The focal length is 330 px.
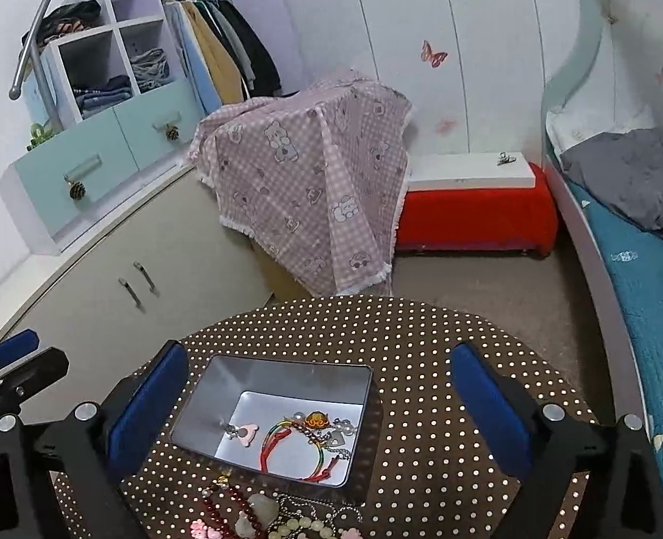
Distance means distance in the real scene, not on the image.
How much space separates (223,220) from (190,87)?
0.530 m

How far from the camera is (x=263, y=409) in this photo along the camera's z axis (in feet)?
0.945

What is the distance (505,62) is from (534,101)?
0.715ft

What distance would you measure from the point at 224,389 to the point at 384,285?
0.944 m

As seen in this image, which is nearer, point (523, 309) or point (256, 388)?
point (256, 388)

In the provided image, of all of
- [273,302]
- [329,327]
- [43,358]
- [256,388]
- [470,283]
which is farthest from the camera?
[273,302]

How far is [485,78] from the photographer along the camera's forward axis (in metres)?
1.158

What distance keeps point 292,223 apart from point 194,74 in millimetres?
689

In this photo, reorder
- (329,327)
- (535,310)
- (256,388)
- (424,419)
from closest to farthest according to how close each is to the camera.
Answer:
(424,419) < (256,388) < (329,327) < (535,310)

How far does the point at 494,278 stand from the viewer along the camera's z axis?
4.177 ft

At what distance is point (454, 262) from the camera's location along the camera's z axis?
1419 millimetres

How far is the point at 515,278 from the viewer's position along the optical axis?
1235 millimetres

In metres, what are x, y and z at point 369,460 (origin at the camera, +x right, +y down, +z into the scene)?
(0.029, 0.140, 0.211)

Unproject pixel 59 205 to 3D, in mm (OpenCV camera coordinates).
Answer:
(-726, -161, 644)

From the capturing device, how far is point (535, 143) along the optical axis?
1.247 metres

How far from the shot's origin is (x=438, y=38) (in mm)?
1112

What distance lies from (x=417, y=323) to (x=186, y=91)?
45.14 inches

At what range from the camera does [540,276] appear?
1199 millimetres

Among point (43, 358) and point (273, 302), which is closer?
point (43, 358)

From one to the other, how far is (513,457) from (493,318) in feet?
3.952

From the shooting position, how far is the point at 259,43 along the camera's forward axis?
1.192 meters

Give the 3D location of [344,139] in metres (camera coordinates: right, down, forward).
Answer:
(0.041, -0.379, 0.912)
